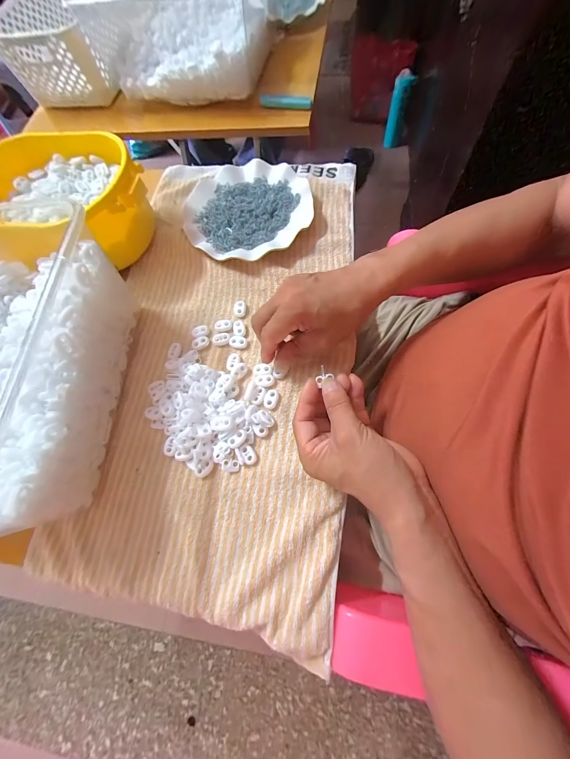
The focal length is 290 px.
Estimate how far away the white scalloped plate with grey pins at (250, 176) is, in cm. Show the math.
Edges: (183, 210), (314, 210)
True size: about 18.8 cm
Size in pixels = 314 - 183 = 131 px
Depth = focal length * true size / size in pixels = 290 * 18.8 / 131 = 41.6 cm
